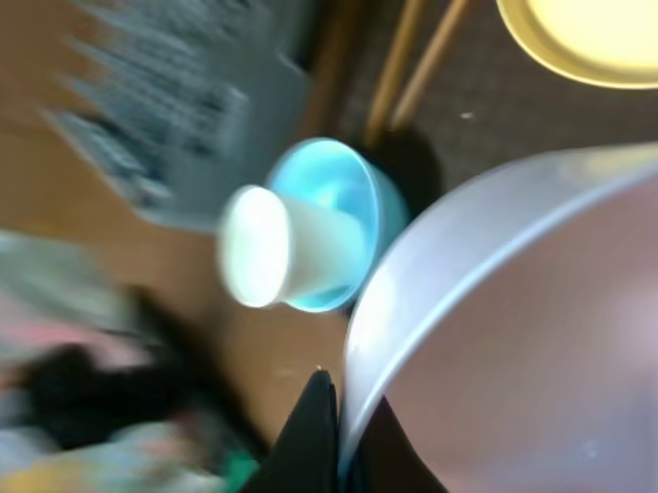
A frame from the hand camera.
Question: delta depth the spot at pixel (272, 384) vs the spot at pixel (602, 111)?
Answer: 16 cm

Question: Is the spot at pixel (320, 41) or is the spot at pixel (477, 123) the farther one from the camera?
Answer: The spot at pixel (320, 41)

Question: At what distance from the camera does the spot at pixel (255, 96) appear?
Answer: 38 cm

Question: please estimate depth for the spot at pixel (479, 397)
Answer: 13 cm

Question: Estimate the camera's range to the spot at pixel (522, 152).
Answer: 25 cm

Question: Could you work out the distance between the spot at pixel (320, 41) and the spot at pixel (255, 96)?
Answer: 7 cm

